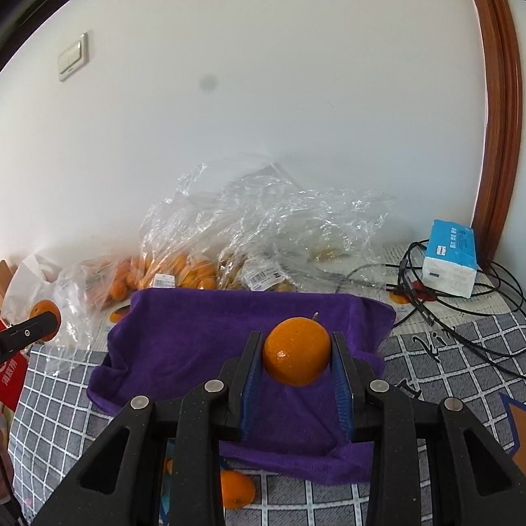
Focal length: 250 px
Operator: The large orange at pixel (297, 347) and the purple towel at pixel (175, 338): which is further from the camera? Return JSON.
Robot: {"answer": "purple towel"}
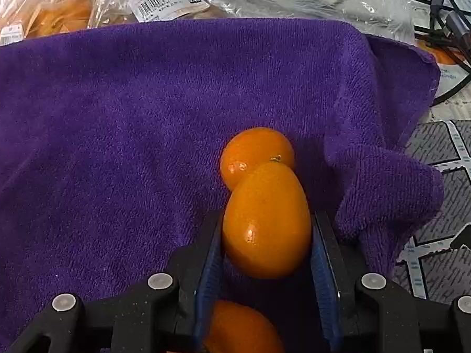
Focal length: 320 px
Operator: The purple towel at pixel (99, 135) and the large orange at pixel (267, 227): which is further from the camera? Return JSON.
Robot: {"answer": "purple towel"}
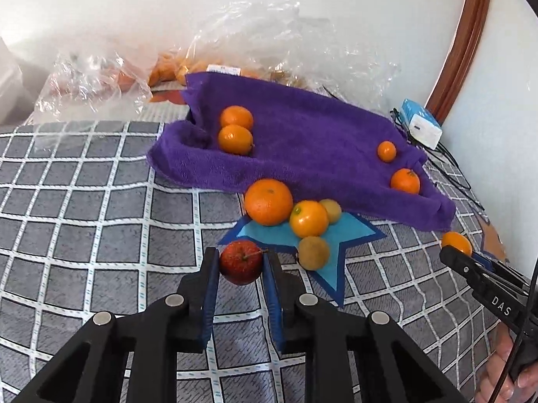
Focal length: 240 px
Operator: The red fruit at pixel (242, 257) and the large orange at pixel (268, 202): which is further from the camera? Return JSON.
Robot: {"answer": "large orange"}
